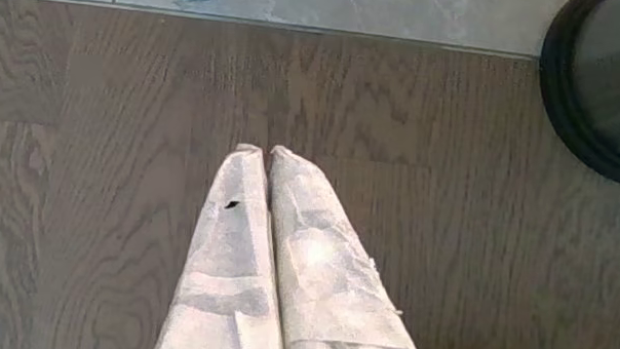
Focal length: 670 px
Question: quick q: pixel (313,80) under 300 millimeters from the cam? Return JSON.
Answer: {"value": false}

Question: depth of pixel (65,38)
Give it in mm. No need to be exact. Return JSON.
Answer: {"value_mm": 667}

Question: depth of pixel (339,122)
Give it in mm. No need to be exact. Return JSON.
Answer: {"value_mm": 714}

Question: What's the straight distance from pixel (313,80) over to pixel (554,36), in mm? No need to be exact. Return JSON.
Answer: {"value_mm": 259}

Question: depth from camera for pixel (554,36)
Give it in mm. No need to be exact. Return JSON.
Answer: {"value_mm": 757}

